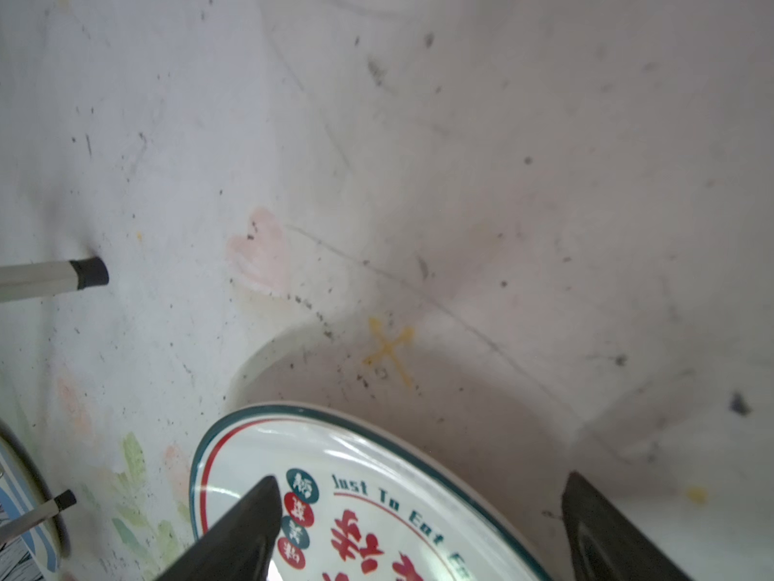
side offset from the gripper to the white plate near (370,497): 2cm to the left
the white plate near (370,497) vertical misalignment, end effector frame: 3cm down
